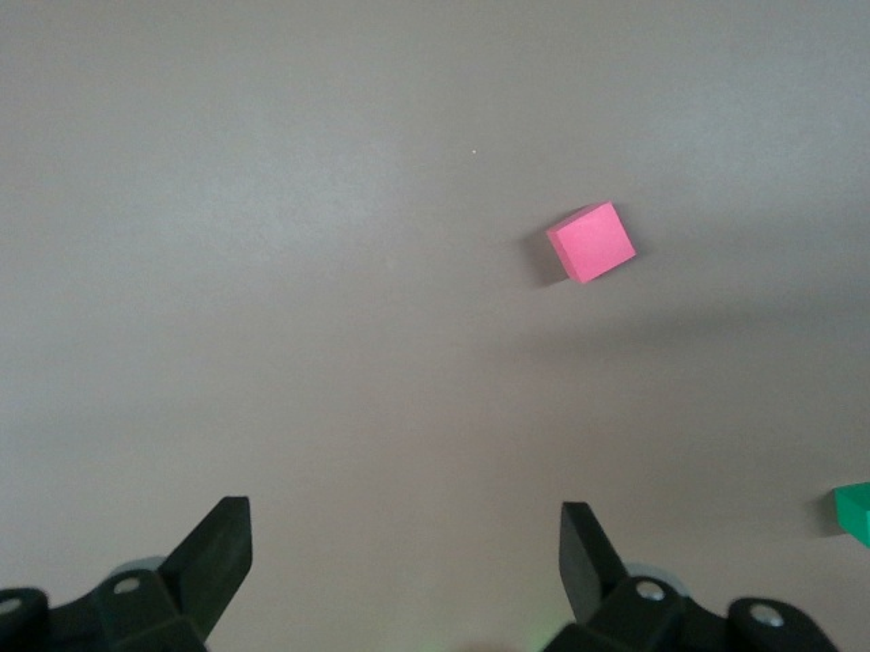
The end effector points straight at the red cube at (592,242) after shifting 159 millimeters right and 118 millimeters up.
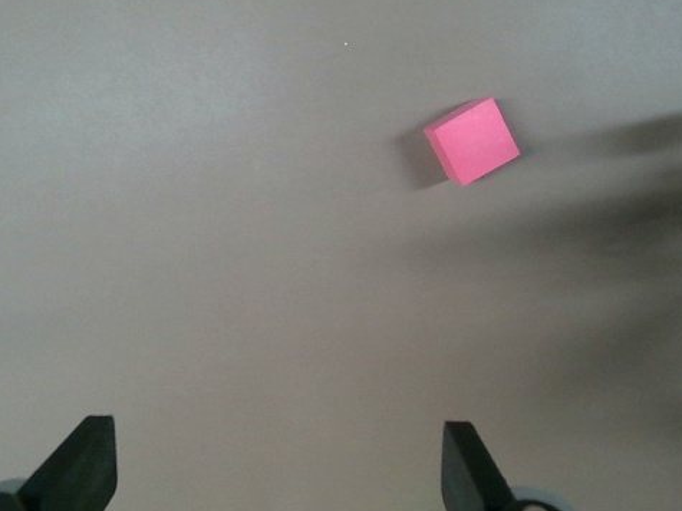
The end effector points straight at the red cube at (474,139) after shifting 155 millimeters right and 124 millimeters up.
